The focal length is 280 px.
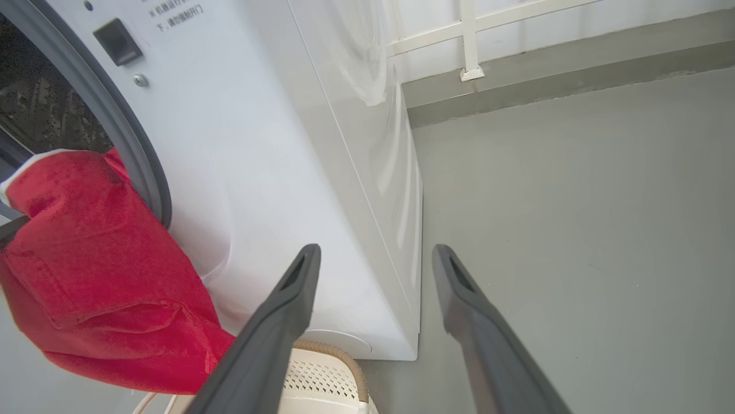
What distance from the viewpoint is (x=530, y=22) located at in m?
0.949

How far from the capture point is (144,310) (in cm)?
26.2

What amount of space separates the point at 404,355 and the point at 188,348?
27.5cm

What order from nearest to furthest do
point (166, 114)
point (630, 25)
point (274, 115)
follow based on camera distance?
point (274, 115) < point (166, 114) < point (630, 25)

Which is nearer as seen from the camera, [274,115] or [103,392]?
[274,115]

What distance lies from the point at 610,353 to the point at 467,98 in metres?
0.806

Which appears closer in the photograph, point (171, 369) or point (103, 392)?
point (171, 369)

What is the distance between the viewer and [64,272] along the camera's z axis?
0.213m

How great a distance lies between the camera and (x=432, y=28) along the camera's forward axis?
936 mm

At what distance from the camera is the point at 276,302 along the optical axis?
0.078 metres

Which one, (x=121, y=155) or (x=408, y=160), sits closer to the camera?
(x=121, y=155)

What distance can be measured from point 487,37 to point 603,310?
102.0cm

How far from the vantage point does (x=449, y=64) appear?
1.042 m

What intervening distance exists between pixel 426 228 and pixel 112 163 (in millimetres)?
534

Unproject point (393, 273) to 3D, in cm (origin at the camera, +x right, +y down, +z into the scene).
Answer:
(3.4, 5.1, 33.7)

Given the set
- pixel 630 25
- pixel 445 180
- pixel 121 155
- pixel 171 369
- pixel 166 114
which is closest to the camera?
pixel 166 114

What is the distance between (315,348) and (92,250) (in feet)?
0.798

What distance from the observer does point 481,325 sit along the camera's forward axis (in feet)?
0.233

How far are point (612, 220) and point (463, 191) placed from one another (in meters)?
0.294

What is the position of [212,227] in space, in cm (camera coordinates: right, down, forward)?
(-15.1, -0.3, 27.8)

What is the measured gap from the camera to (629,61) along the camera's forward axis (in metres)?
0.752

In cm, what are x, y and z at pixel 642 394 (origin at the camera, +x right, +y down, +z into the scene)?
(34.2, 20.2, 32.5)

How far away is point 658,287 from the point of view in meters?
0.400
